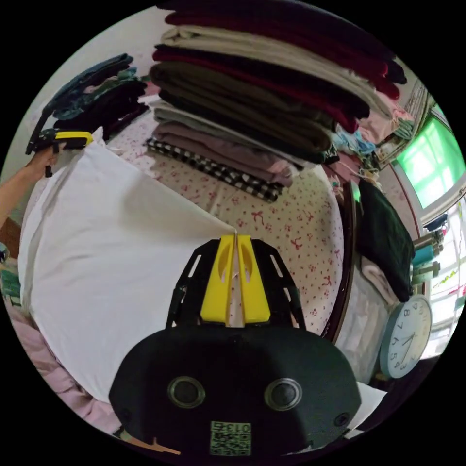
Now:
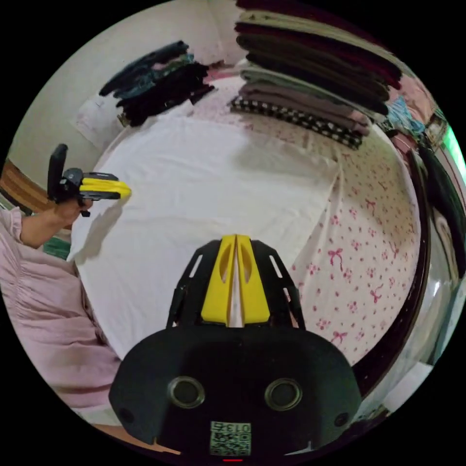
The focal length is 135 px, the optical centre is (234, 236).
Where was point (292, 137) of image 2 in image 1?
[198, 195]
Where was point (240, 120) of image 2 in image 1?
[151, 167]
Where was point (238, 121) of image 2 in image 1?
[149, 169]
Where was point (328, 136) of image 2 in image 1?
[241, 189]
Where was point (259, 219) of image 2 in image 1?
[153, 303]
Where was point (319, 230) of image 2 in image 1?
hidden
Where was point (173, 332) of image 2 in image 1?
on the gripper
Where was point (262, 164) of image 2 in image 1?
[157, 240]
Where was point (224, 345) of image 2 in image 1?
on the gripper
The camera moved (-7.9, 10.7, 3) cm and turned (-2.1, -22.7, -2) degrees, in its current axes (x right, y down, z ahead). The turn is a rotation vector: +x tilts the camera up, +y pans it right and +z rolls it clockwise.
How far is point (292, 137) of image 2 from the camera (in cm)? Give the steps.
In image 1: (198, 195)
Lens distortion: too large to triangulate
Depth by eye ≈ 20.3 cm
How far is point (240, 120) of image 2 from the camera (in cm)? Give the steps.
In image 1: (151, 167)
Lens distortion: too large to triangulate
Depth by eye ≈ 24.1 cm
